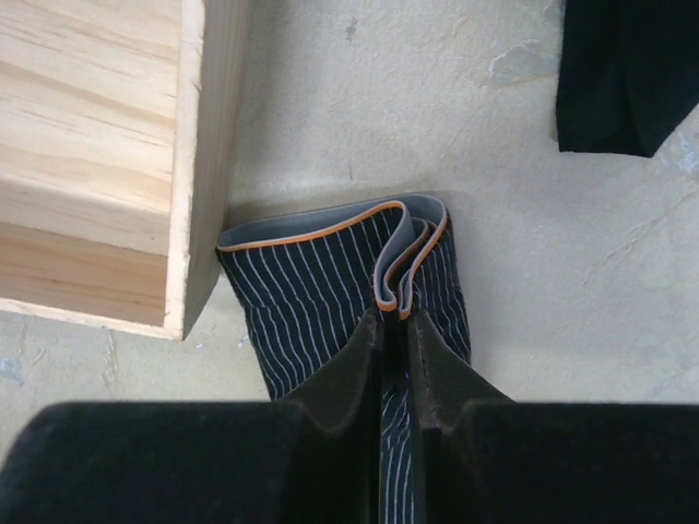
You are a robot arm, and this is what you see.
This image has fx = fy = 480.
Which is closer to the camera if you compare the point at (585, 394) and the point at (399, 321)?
the point at (399, 321)
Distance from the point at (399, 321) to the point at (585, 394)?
around 161 millimetres
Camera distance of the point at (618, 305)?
around 213 millimetres
